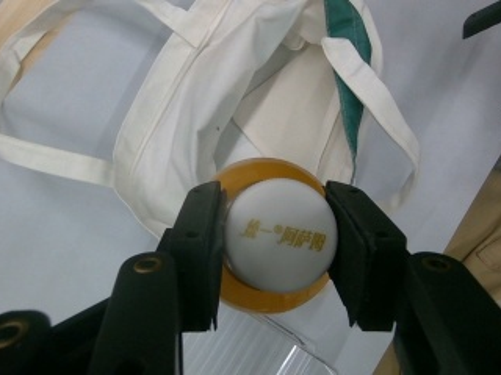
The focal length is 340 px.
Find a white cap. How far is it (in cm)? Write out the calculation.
Pixel: (281, 230)
Opposite edges: (281, 178), (281, 291)
Size in pixels = 291 - 178 = 113 px
Physical size ~ 3.0 cm
Depth = focal length * physical size / size in pixels = 340 * 3.0 / 113 = 9.0 cm
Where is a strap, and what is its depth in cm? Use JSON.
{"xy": [357, 74], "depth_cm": 28.6}
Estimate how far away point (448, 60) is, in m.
0.399
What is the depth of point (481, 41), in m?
0.403
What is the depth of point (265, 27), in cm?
30.8
